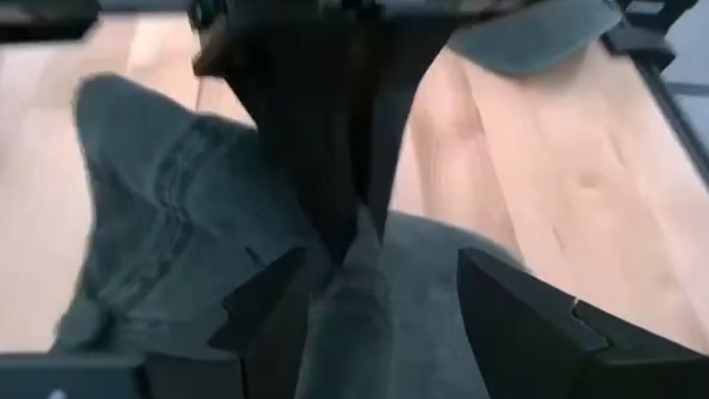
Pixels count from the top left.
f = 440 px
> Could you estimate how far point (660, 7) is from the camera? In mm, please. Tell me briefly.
Maybe 543 mm.
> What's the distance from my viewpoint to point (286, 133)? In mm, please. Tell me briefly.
Somewhere near 117 mm.
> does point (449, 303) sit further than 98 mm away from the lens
yes
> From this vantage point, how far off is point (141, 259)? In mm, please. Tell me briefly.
Estimated at 188 mm.
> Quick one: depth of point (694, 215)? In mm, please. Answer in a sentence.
The camera is 280 mm from point (694, 215).
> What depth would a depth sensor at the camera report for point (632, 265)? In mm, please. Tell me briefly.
252 mm.
